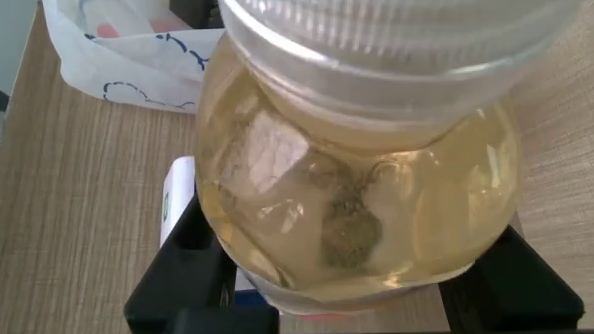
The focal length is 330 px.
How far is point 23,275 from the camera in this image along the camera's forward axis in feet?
0.571

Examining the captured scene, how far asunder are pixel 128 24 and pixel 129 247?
129 millimetres

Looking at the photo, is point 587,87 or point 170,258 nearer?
point 170,258

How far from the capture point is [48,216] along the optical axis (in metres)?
0.188

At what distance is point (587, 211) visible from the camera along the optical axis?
11.70 inches

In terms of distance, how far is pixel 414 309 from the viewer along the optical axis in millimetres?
263

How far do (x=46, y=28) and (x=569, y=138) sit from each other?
45.5 centimetres

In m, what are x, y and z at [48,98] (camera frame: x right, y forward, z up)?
(-0.161, 0.211, 0.044)

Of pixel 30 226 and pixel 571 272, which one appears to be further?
pixel 571 272

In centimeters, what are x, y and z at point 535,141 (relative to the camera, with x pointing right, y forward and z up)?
(25.3, 34.3, 2.7)

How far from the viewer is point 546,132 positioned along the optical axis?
0.335 m

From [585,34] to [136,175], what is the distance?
416 mm

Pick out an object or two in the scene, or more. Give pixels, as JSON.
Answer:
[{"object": "scanner", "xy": [178, 202]}, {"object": "bottle", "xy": [359, 216]}]

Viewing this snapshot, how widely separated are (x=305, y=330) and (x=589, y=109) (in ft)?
1.073

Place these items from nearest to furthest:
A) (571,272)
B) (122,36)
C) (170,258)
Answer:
1. (170,258)
2. (122,36)
3. (571,272)

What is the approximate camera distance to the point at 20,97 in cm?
20.4

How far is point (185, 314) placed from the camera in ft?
0.220

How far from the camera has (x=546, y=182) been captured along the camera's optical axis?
1.081 feet
